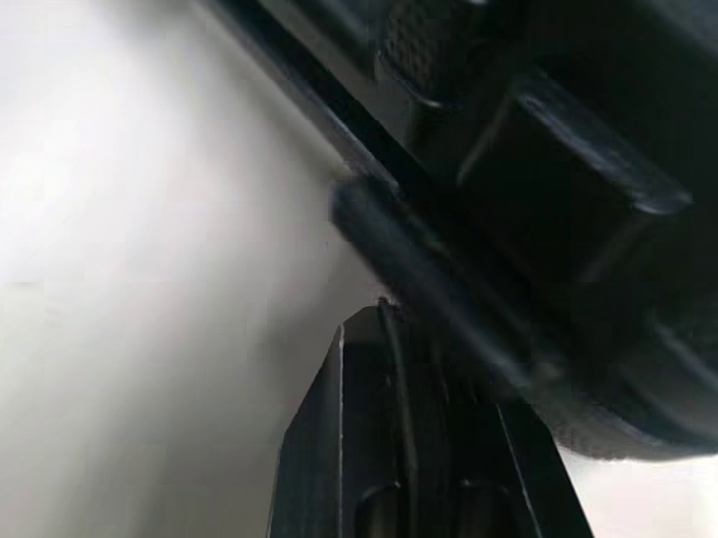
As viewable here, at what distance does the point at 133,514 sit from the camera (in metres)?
0.08

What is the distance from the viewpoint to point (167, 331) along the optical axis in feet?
0.31

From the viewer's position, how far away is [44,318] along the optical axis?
0.10 metres

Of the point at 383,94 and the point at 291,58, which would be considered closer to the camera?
the point at 383,94

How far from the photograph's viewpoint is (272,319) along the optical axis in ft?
0.32

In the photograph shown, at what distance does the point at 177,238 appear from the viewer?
103mm

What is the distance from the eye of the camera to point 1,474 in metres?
0.08

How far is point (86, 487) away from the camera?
83 millimetres

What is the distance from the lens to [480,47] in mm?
52

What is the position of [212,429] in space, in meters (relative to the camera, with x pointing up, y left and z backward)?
(-0.028, 0.026, -0.087)

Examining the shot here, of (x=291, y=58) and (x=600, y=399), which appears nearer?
(x=600, y=399)

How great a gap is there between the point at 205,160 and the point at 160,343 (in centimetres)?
4.2

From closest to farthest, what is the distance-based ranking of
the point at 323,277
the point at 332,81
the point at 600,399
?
the point at 600,399 → the point at 332,81 → the point at 323,277

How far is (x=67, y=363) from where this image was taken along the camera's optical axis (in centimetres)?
9.2

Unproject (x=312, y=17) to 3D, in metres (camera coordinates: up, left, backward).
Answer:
(0.037, 0.007, -0.072)

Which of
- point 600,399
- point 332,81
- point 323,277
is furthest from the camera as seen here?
point 323,277

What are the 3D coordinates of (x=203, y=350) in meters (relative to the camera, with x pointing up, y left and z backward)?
(-0.015, 0.029, -0.094)

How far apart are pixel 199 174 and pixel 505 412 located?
8.2 cm

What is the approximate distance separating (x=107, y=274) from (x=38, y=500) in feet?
0.14

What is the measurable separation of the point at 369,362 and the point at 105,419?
52 mm

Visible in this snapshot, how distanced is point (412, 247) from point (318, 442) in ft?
0.09

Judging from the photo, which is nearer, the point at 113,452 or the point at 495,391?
the point at 495,391

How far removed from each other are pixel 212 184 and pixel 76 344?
42mm
